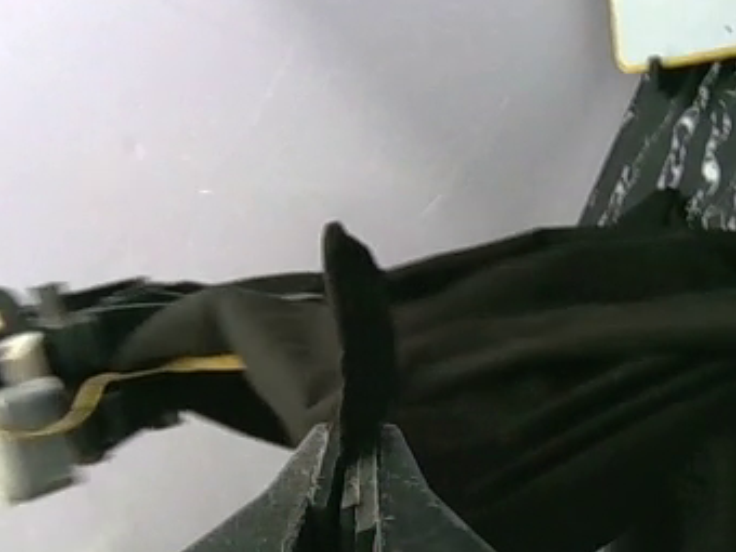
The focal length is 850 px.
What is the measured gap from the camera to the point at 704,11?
2.273 ft

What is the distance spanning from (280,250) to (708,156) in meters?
0.39

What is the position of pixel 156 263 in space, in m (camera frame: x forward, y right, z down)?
(0.800, -0.196, -0.011)

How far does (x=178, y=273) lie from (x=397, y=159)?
235 mm

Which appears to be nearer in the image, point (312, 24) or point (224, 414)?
point (224, 414)

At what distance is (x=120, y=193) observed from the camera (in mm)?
785

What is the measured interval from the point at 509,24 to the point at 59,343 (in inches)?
24.38

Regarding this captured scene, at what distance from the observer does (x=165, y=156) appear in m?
0.79

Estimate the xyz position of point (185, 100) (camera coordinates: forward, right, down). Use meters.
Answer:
(0.785, -0.164, -0.156)

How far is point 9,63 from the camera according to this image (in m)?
0.75

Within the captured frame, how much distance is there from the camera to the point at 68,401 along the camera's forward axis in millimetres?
327

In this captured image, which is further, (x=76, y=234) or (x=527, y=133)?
(x=527, y=133)

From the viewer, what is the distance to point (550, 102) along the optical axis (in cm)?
86.1

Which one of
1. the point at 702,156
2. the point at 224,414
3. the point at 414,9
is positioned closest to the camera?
the point at 224,414

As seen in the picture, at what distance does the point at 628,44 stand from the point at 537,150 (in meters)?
0.13

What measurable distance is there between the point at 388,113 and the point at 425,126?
3.8 centimetres

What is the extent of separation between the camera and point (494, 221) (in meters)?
0.87

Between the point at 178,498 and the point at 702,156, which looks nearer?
the point at 702,156

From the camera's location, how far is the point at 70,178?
30.48 inches

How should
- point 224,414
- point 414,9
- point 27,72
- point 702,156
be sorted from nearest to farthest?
1. point 224,414
2. point 702,156
3. point 27,72
4. point 414,9

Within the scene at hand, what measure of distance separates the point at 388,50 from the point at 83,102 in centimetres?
28.1

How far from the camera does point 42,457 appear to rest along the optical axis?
0.30 m

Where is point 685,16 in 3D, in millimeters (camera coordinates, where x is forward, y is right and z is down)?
(717, 265, -216)
